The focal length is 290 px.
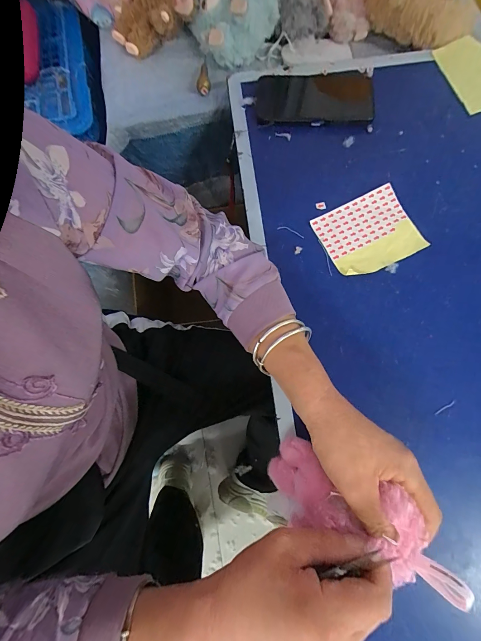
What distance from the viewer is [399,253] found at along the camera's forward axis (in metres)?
0.370

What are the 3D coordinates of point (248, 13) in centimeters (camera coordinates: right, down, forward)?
(1.2, -43.3, 41.9)

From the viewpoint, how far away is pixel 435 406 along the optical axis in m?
0.330

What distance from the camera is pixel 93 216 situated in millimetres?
231

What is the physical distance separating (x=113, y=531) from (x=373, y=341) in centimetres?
48.0

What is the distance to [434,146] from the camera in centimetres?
41.4

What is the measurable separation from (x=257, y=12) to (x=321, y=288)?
408 millimetres

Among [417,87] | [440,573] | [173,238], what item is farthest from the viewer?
[417,87]

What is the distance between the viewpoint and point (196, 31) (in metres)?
0.458

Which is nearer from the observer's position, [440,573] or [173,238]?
[440,573]

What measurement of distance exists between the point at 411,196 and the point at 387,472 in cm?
35.3

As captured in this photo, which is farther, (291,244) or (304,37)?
(304,37)

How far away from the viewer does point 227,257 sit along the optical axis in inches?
12.49

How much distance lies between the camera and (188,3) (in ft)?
1.434

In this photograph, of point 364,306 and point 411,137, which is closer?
point 364,306

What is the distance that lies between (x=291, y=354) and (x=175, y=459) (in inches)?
26.27

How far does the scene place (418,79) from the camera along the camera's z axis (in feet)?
1.478

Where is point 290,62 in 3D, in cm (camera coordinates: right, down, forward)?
(7.9, -40.6, 46.6)

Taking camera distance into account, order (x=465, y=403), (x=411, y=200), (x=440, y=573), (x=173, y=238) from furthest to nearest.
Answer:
(x=411, y=200)
(x=465, y=403)
(x=173, y=238)
(x=440, y=573)

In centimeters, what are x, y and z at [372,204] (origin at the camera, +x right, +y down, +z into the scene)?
(17.6, -15.5, 39.3)

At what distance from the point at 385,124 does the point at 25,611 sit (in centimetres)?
68.4

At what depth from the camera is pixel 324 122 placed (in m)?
0.417

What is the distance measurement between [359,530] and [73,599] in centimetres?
24.8
